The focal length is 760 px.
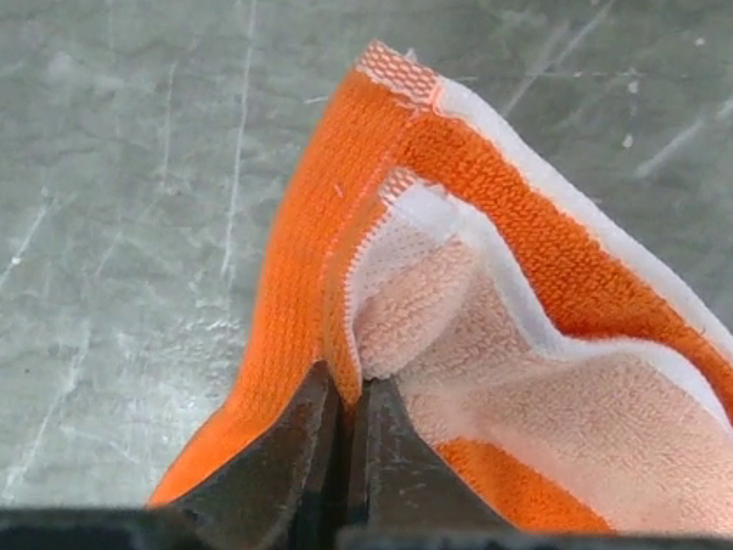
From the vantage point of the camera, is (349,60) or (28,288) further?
(28,288)

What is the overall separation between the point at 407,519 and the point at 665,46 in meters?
0.190

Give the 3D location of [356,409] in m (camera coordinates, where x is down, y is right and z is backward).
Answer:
(0.021, -0.001, -0.118)

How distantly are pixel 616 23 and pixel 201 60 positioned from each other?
123 millimetres

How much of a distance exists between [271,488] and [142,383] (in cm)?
17.9

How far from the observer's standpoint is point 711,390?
19.7 centimetres

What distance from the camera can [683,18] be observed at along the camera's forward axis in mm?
217

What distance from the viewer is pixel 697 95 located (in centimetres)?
22.1

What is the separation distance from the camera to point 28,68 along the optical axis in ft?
0.763

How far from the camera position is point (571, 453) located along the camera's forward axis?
0.188 m

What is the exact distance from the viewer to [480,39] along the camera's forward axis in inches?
8.74

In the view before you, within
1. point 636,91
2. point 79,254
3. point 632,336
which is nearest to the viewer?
point 632,336

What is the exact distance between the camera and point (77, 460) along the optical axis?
26.0cm

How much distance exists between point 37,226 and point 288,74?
0.094 metres

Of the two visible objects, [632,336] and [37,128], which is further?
[37,128]

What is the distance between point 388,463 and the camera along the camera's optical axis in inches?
3.64

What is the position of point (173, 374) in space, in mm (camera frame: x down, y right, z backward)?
(33, -64, -251)

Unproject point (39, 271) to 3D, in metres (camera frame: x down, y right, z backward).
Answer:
(-0.001, -0.106, -0.246)

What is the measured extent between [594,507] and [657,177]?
10.1 centimetres

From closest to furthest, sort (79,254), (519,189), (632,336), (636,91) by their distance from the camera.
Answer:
(519,189) → (632,336) → (636,91) → (79,254)

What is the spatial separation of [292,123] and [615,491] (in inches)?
5.51

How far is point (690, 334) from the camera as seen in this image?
0.634 feet

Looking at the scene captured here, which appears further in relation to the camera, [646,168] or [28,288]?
[28,288]
